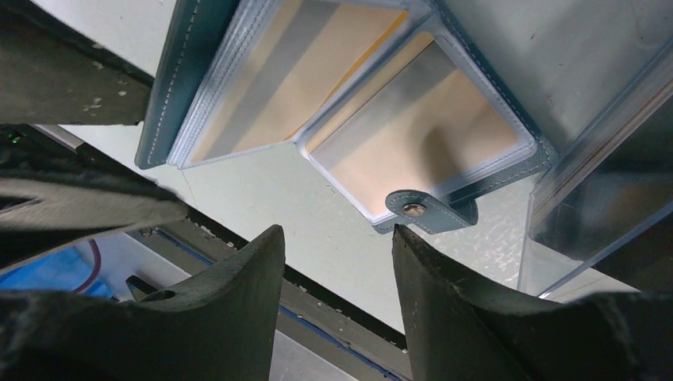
Depth estimate for the point at (621, 174), please. Tell me briefly.
Answer:
Close to 9.4 cm.
If I'm looking through this camera, how far away is the point at (298, 264)? Answer in a sentence.
Answer:
It's roughly 28.2 cm from the lens.
What's the depth to the point at (375, 189)? Tell me briefly.
Answer:
18.5 cm or so.
Of the point at (570, 125) and the point at (62, 40), which sits deeper in the scene? Tell me briefly.
Answer:
the point at (570, 125)
Which lies at the greater depth: the point at (292, 286) or the point at (542, 81)? Answer in a sentence.
Answer:
The point at (292, 286) is further.
Roughly how far is the point at (542, 81) from the point at (621, 174) in the actual scene? Tell me briefly.
Answer:
~4.3 cm
How far does the point at (570, 125) sit from the point at (292, 286)? Answer in a sentence.
Answer:
I get 24.8 cm.
